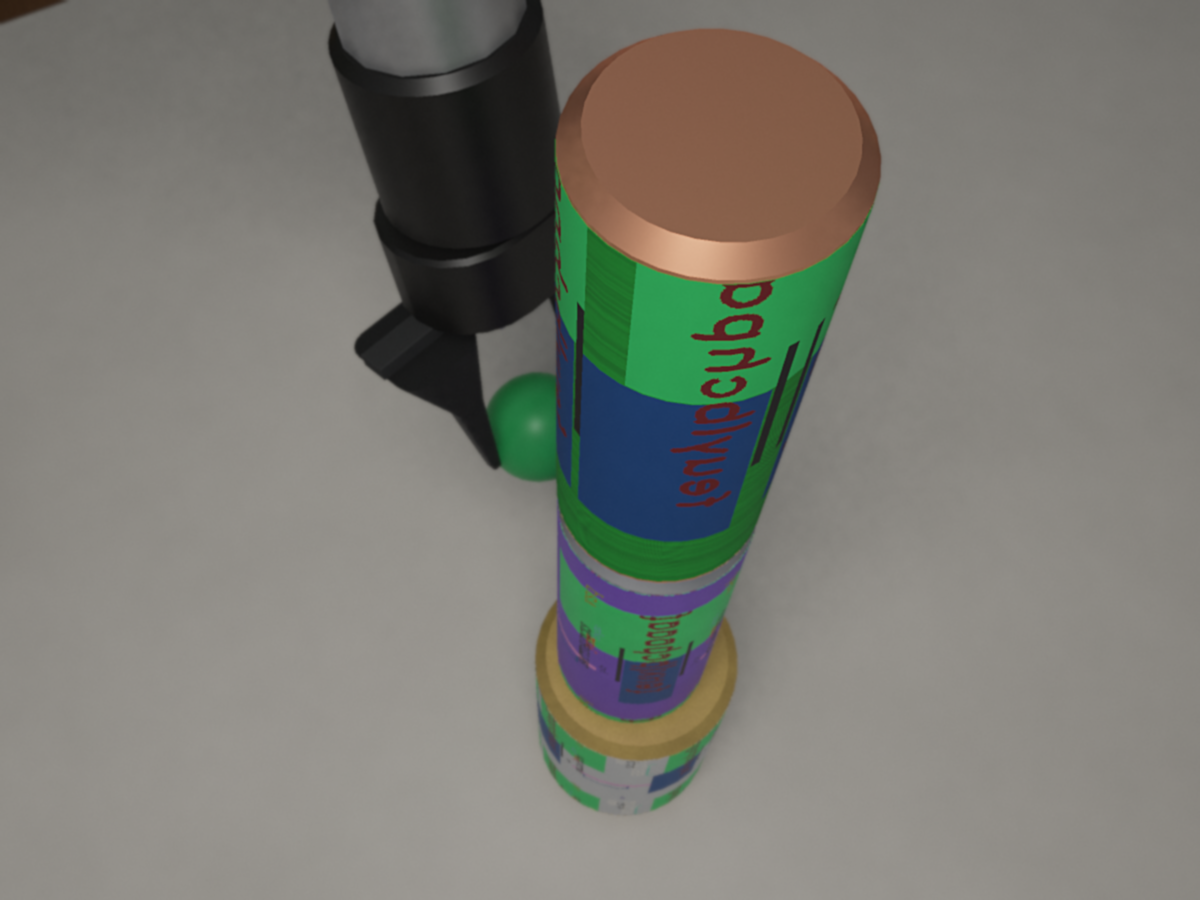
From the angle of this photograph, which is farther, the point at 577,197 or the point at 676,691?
the point at 676,691

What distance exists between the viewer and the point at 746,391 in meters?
0.210

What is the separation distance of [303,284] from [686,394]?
1.510ft

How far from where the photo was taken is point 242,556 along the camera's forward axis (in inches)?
21.85

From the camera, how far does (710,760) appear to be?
1.697 ft

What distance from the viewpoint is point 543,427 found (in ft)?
1.429

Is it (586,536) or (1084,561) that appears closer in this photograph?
(586,536)

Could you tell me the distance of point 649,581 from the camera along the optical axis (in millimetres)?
290

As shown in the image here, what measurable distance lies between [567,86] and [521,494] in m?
0.270

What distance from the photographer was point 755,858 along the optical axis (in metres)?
0.499

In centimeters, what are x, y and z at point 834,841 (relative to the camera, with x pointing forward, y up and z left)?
(50.3, -16.7, -10.0)

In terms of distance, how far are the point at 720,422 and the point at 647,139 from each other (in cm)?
5.7

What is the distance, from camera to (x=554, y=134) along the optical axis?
328 millimetres

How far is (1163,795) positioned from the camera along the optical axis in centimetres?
51.7

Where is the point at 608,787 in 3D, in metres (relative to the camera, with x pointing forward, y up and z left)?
(0.455, -0.131, -0.003)

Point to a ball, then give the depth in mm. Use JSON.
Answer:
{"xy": [526, 426], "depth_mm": 436}

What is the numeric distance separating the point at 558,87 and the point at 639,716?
16.93 inches

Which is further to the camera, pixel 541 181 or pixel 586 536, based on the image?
pixel 541 181
